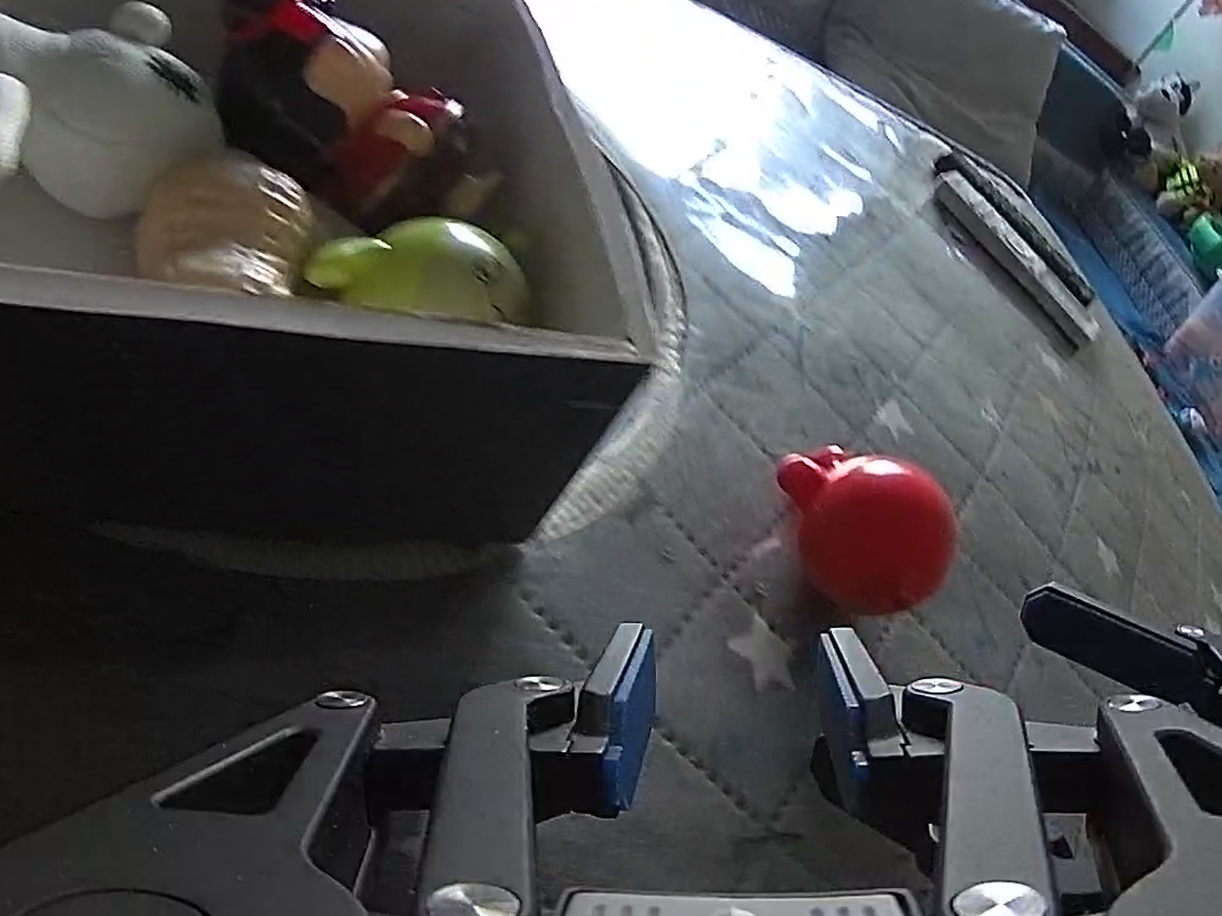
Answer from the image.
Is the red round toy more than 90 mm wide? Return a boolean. False
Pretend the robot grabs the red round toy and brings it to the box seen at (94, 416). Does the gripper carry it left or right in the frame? Left.
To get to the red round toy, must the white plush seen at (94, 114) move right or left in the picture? Right.
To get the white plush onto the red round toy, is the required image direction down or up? Down.
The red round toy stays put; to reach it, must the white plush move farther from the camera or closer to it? Farther.
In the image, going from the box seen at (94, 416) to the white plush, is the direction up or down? Up.
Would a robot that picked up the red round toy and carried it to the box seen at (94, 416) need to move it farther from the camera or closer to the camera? Closer.
